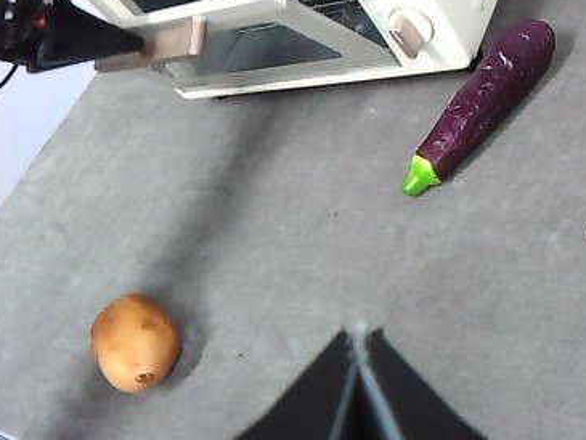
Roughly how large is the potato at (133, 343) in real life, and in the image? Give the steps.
Real size ≈ 7.9 cm
Edges: (107, 305), (161, 382)
Apparent size = √((161 − 107)² + (382 − 305)²) = 94 px
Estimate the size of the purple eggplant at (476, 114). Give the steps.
Real size ≈ 16.3 cm
Edges: (415, 195), (545, 24)
Apparent size = √((545 − 415)² + (195 − 24)²) = 215 px
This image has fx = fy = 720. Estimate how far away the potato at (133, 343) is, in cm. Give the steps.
Depth = focal length × real size / apparent size = 720 × 7.9 / 94 = 60.5 cm
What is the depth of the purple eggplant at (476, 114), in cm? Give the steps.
Depth = focal length × real size / apparent size = 720 × 16.3 / 215 = 54.6 cm
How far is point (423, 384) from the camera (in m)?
0.10
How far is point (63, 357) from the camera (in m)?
0.68
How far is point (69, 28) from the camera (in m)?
0.52
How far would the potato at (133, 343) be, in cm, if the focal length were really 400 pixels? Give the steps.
Depth = focal length × real size / apparent size = 400 × 7.9 / 94 = 33.6 cm
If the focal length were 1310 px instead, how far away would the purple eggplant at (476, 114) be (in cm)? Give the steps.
Depth = focal length × real size / apparent size = 1310 × 16.3 / 215 = 99.3 cm
